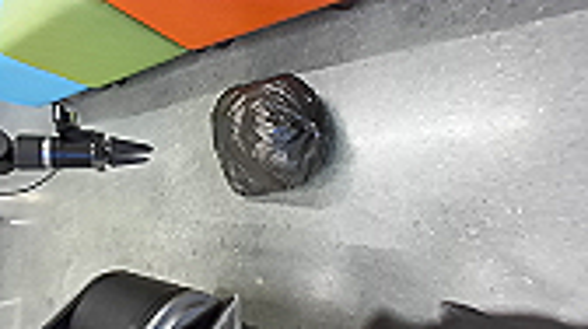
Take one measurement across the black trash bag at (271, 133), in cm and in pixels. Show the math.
Actual size: about 24.8 cm
Opposite edges: (258, 81), (285, 186)
Size in pixels = sqrt((285 - 258)^2 + (186 - 81)^2) = 108 px
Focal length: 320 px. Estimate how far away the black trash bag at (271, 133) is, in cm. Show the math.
Distance from the camera = focal length * actual size / size in pixels = 320 * 24.8 / 108 = 73.5 cm
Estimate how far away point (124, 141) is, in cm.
58.3
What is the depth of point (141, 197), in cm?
119.4
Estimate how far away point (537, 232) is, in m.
0.58
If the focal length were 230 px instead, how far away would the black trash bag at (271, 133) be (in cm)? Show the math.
Distance from the camera = focal length * actual size / size in pixels = 230 * 24.8 / 108 = 52.8 cm
